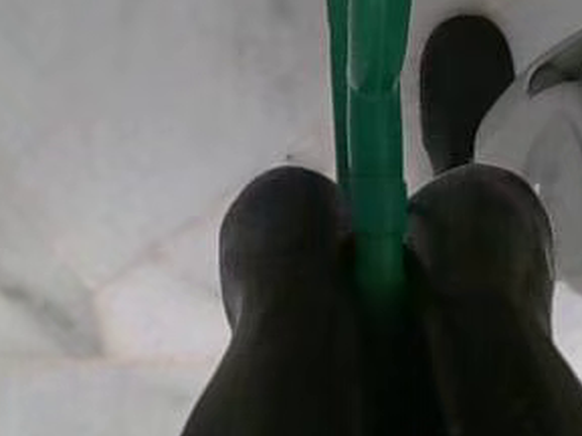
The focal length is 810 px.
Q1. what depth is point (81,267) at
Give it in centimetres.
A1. 63.8 cm.

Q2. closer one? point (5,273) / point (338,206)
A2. Point (338,206).

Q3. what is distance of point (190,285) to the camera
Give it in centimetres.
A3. 63.8 cm.

